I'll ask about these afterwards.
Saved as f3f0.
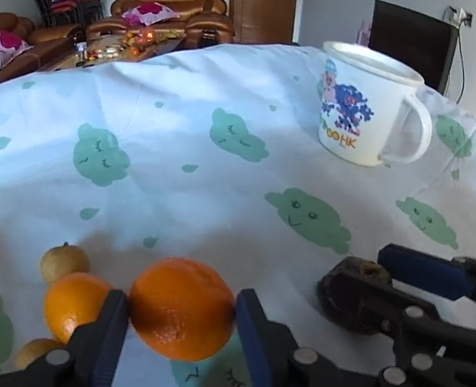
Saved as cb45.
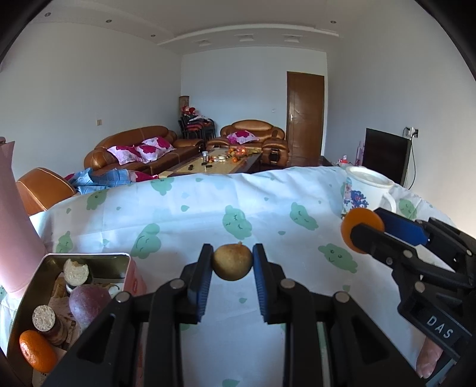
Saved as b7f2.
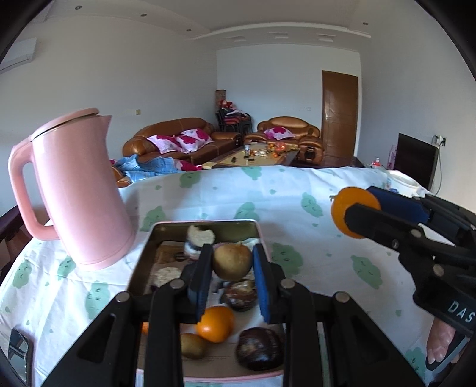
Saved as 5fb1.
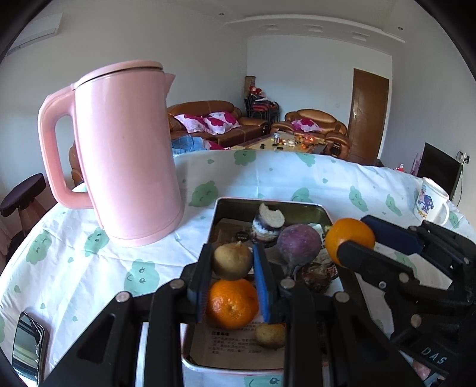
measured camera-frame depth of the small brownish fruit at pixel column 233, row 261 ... 10.3 centimeters
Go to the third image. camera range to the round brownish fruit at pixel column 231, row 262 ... 10.3 centimeters
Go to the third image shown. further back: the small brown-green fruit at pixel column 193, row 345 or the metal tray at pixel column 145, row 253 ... the metal tray
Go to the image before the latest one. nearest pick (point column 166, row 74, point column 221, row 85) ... point column 166, row 74
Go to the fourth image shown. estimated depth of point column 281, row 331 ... 11.7 centimeters
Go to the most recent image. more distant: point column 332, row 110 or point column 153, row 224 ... point column 332, row 110
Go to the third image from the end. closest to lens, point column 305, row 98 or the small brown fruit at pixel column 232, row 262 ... the small brown fruit at pixel column 232, row 262
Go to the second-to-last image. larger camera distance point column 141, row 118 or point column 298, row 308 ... point column 141, row 118
